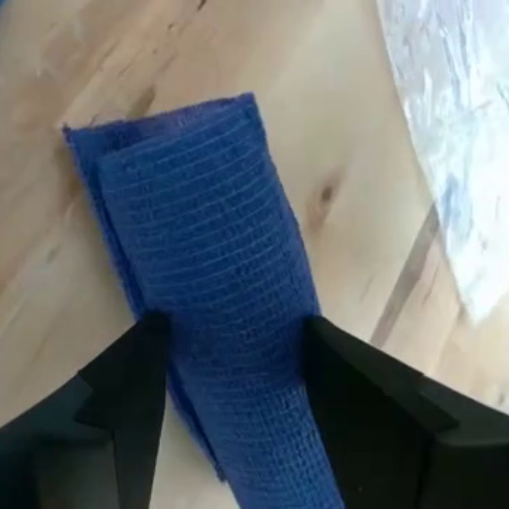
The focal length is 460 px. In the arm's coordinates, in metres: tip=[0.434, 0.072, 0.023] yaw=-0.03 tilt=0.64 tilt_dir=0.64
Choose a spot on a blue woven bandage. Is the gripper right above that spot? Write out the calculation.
Blue woven bandage: at (218, 352)
Spot straight below the gripper: (235, 333)
Error right in the image ≈ -0.005 m
Error up in the image ≈ -0.004 m
Image right, in the arm's axes = (cos(yaw), sin(yaw)) = (cos(-0.03), sin(-0.03)) = (1.000, -0.030)
Image up, in the arm's axes = (-sin(yaw), cos(yaw)) = (0.030, 1.000)
Move = error right · image right + error up · image up = -0.005 · (1.000, -0.030) + (-0.004) · (0.030, 1.000) = (-0.005, -0.004) m
Goal = tip + move = (0.434, 0.072) + (-0.005, -0.004) = (0.429, 0.068) m
Distance to move = √((-0.005)² + (-0.004)²) = 0.006 m
Lined up (within 0.02 m)? 0.006 < 0.02, so yes
